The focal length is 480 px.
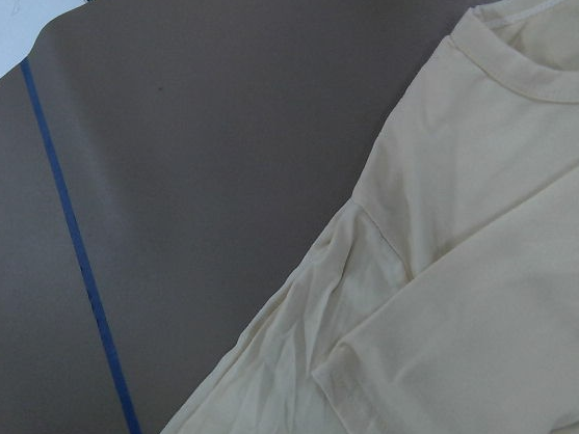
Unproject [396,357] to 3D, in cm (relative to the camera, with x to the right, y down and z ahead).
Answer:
(6.3, 8.3, 28.2)

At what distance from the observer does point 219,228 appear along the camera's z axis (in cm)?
34.3

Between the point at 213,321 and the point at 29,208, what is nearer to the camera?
the point at 213,321

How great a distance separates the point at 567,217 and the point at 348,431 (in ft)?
0.572

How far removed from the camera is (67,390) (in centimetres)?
37.8

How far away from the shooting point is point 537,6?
0.910 ft

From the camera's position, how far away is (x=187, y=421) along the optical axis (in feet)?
1.093

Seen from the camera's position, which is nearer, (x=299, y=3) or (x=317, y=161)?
(x=317, y=161)

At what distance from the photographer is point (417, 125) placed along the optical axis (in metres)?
0.295

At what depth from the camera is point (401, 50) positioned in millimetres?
307

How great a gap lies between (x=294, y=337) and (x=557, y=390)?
149 millimetres

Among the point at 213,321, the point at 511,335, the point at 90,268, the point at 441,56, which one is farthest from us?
the point at 90,268

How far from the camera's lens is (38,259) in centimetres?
40.8

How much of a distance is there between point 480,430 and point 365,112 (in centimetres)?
19.9

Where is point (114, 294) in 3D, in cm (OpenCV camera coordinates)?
(-13.5, 6.0, 37.1)

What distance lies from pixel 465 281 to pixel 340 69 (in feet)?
0.522

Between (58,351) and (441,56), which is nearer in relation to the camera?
(441,56)

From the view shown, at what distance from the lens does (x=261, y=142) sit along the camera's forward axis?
339 millimetres

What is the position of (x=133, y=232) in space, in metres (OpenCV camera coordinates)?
(-0.121, 0.012, 0.372)

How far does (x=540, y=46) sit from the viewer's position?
0.275 meters

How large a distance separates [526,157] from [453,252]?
6.7 cm

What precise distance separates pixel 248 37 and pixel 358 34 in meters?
0.083

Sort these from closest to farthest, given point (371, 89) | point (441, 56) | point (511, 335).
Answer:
point (511, 335) < point (441, 56) < point (371, 89)
